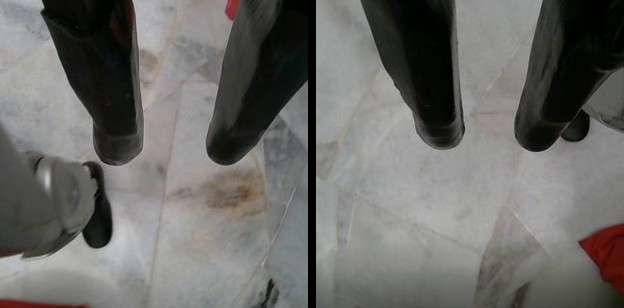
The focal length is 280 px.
Question: Between the point at column 372, row 172 and the point at column 529, row 76, which is at greater depth?
Answer: the point at column 372, row 172

Question: Between the point at column 393, row 64 and the point at column 447, row 239, which is at greater depth?
Answer: the point at column 447, row 239

Question: From where this photo was taken, how far away is the point at column 492, row 74?
Answer: 612mm

Question: distance from camera to the point at column 490, row 49?
Answer: 613mm

Question: how far away is the point at column 434, row 244 from the camera in this shot
Answer: 632mm

Question: If you stretched a string from the point at column 529, row 76 straight to the point at column 490, row 49, how long would it be?
Answer: 567mm

Question: How far is the point at column 447, row 239 away from the point at column 492, row 74?
Answer: 383mm

